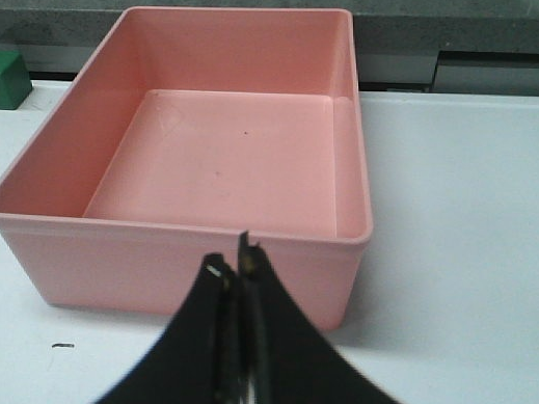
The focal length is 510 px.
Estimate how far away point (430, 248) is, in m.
0.41
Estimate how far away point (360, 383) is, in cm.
6.7
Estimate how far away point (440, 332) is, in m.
0.35
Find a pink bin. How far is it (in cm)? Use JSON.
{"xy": [207, 126], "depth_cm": 54.4}
